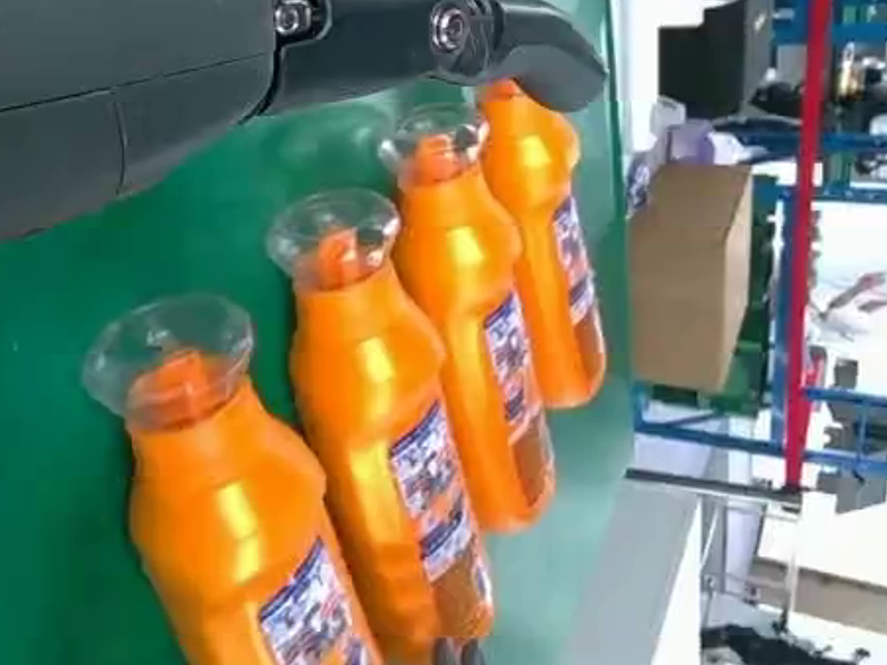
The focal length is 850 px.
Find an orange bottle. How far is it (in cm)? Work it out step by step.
Position in the image: (231, 532)
Endpoints: (147, 570), (325, 512)
Apparent size = sqrt((325 - 147)^2 + (570 - 512)^2) = 187 px
True size ≈ 6.8 cm
Depth = focal length * true size / apparent size = 850 * 6.8 / 187 = 30.9 cm
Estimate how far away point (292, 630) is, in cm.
32.0
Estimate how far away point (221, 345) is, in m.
0.290
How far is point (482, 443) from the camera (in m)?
0.484
